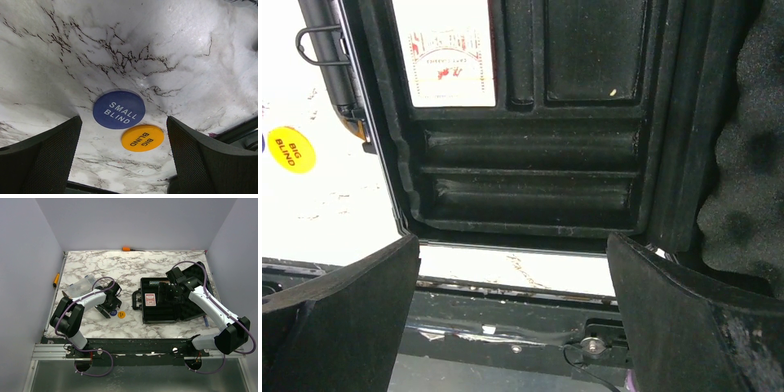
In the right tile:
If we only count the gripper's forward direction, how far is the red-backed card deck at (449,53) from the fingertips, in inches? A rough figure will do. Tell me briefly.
Around 5 in forward.
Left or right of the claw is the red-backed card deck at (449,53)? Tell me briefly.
Left, no doubt.
